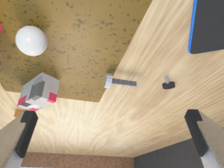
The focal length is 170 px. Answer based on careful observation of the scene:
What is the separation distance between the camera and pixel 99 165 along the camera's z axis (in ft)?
4.561

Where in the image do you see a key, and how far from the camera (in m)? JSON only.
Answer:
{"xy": [168, 83], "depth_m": 0.366}

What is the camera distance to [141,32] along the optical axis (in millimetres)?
250

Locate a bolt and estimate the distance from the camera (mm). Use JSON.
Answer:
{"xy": [111, 81], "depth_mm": 324}

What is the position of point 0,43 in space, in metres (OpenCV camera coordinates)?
(-0.174, -0.064, 0.272)

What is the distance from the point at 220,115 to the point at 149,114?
0.726 ft

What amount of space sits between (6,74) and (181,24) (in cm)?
33.5

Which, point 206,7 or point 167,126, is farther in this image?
point 167,126

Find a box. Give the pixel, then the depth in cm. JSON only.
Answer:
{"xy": [39, 92], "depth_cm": 32.1}

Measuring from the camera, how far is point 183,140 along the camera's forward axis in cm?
85.4

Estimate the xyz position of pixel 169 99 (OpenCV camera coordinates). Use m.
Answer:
(0.147, 0.040, 0.443)

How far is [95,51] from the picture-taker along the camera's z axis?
28.5 centimetres

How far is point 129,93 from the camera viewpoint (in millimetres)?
419

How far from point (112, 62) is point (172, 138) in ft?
2.180

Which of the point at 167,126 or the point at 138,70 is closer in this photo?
the point at 138,70

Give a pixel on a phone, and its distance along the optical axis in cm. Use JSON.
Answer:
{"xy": [216, 20], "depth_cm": 22.0}

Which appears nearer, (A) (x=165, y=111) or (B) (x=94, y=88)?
(B) (x=94, y=88)

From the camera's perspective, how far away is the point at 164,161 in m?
1.002

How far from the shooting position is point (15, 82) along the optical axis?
0.381 metres

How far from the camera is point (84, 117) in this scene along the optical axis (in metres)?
0.575

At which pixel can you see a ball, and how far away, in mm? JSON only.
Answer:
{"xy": [31, 40], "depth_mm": 220}

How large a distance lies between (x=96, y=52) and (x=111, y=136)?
0.609m
